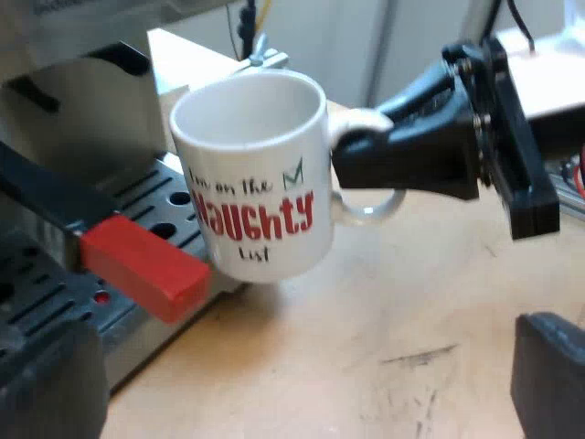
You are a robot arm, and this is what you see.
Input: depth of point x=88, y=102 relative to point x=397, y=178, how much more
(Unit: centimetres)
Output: 11.6 cm
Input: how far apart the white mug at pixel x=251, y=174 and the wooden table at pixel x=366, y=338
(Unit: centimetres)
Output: 21.3 cm
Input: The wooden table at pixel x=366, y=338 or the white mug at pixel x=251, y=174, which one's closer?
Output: the white mug
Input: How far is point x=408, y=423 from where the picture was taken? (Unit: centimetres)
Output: 38.0 cm
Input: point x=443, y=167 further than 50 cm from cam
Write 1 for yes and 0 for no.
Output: 0
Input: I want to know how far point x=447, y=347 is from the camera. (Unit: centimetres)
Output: 43.6 cm
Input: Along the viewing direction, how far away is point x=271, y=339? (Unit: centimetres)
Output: 42.2 cm
